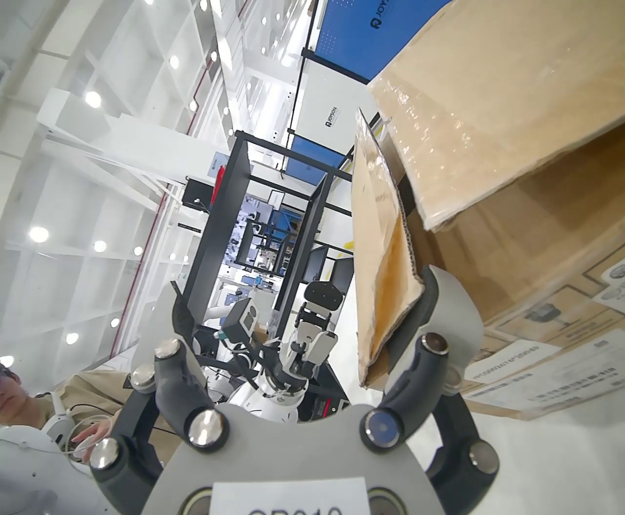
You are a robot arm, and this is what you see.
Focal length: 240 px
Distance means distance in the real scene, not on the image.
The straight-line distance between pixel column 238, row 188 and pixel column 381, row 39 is 226.3 centimetres.
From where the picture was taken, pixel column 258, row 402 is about 35.2 centimetres away.
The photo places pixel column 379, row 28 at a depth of 191.2 centimetres.
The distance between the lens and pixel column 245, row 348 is 34.6 centimetres.
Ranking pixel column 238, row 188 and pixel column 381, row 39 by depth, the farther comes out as pixel column 381, row 39.
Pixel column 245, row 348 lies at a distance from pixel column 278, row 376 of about 6.1 centimetres.
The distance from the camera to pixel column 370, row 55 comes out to 217.5 centimetres.
